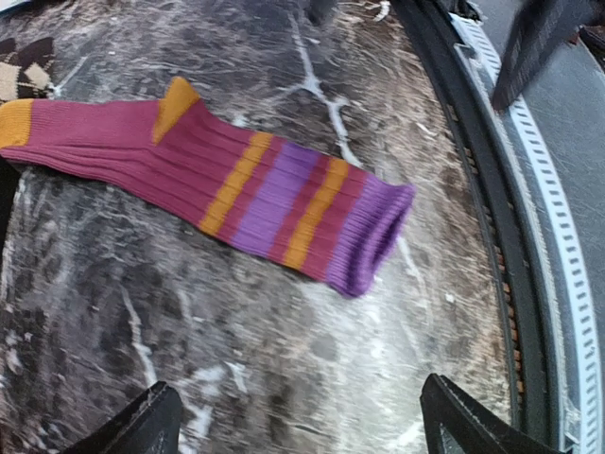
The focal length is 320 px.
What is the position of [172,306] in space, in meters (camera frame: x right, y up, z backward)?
(-0.068, -0.044, -0.170)

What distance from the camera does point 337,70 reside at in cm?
24.4

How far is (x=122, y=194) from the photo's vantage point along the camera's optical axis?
0.614 feet

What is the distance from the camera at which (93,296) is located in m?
0.164

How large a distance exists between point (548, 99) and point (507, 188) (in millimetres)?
183

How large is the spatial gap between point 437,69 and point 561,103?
0.196 metres

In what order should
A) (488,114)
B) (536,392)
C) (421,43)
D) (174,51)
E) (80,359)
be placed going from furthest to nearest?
(421,43), (488,114), (174,51), (536,392), (80,359)

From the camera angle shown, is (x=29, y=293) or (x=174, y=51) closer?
(x=29, y=293)

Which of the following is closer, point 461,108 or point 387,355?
point 387,355

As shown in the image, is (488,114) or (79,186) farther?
(488,114)

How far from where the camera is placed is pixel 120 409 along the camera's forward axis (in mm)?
146

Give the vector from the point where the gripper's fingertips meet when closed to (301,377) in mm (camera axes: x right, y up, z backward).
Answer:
(1, -28, -74)

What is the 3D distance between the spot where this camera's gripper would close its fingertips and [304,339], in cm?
8.2

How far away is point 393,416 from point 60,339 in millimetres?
205

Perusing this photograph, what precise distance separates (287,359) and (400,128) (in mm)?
182

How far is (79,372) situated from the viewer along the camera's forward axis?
0.486 feet

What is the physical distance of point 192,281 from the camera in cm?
17.6

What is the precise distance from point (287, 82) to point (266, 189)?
0.098 meters

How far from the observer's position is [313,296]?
0.182m

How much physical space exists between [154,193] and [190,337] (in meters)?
0.088

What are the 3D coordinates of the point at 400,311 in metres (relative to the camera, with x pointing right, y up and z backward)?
(0.064, -0.050, -0.186)

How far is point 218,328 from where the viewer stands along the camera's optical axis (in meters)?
0.170

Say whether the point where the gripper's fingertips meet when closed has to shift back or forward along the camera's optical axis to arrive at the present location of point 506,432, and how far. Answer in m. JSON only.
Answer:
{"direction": "back", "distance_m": 0.040}

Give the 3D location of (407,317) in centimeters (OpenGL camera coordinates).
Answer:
(6.9, -5.4, -18.5)

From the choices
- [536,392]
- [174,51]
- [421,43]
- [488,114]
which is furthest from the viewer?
[421,43]

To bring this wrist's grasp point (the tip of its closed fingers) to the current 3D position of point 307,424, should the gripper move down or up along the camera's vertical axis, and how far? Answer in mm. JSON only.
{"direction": "down", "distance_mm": 54}

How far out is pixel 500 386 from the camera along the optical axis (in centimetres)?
17.5
